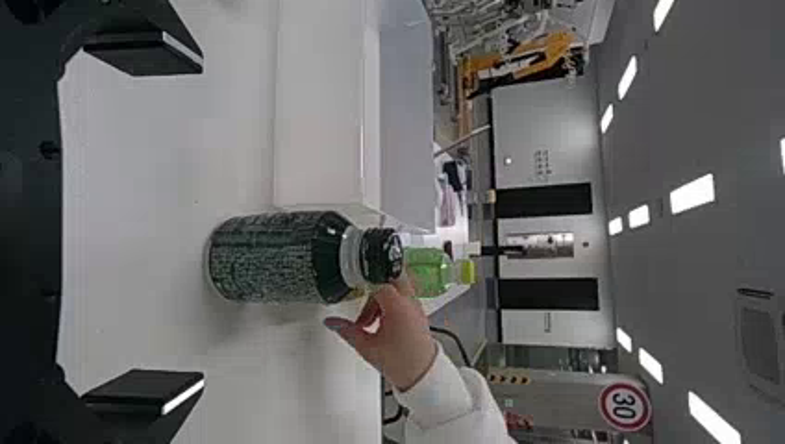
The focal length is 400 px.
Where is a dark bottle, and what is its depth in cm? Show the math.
Pixel: (287, 258)
Opposite edges: (208, 257), (402, 257)
Size in the image = 402 - 208 = 194 px
True size ≈ 13.5 cm
Distance = focal length · true size / size in the image = 400 · 13.5 / 194 = 27.8 cm
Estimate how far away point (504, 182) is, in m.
7.536
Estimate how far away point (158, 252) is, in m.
0.244
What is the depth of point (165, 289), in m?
0.248
